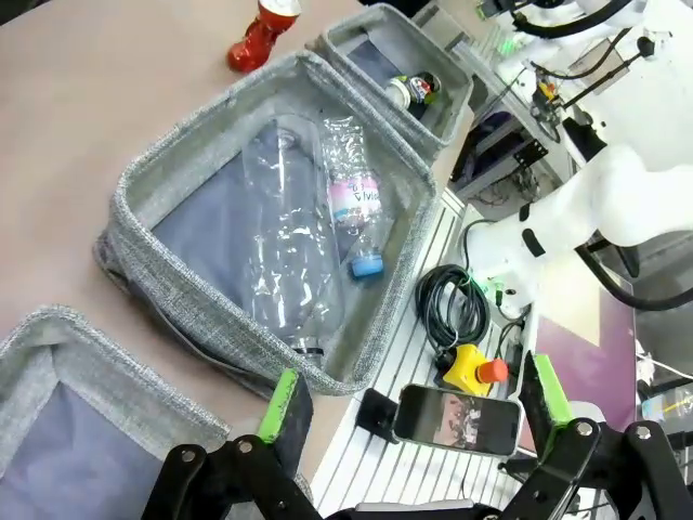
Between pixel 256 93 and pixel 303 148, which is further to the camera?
pixel 303 148

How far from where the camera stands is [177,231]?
0.328 m

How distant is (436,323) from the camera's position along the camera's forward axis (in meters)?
0.622

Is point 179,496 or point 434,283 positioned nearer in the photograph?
point 179,496

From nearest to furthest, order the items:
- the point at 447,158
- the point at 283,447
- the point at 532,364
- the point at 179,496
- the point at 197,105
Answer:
the point at 179,496, the point at 283,447, the point at 532,364, the point at 197,105, the point at 447,158

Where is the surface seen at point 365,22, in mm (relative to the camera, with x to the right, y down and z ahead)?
(32, -405, 568)

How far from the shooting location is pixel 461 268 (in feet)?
2.140

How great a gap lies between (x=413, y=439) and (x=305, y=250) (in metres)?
0.282

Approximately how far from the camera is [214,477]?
94 mm

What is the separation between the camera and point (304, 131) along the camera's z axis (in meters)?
0.415

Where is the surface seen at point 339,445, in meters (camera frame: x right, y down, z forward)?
(-0.009, 0.242, 0.491)

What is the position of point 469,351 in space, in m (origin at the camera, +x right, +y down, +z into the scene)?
(0.193, 0.135, 0.588)

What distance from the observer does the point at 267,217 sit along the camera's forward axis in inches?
15.35

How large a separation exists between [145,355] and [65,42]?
14.91 inches

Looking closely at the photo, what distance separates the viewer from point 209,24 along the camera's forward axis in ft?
1.451

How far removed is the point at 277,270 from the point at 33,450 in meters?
0.279

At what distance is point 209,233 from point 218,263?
0.099ft

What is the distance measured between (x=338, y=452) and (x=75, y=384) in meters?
0.352

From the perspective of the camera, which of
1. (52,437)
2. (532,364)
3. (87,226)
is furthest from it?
(87,226)

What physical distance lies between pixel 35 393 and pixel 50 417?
0.074 ft

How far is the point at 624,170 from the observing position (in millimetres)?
432

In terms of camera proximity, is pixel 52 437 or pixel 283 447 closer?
pixel 283 447

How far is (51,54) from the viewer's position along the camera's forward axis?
31.1cm
